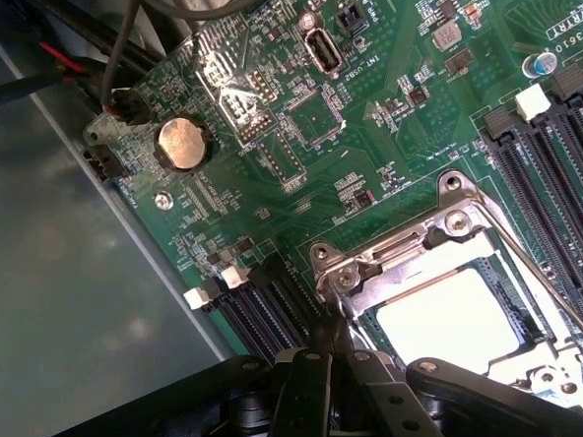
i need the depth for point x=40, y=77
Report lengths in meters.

That's 0.129 m.

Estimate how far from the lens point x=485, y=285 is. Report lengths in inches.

Maybe 5.4 in.

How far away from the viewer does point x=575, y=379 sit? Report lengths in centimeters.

14.5 cm from the camera.

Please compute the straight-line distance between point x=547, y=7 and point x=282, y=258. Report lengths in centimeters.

It's about 12.3 cm.

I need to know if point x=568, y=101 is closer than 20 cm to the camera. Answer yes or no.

yes

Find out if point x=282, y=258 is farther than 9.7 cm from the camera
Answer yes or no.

yes

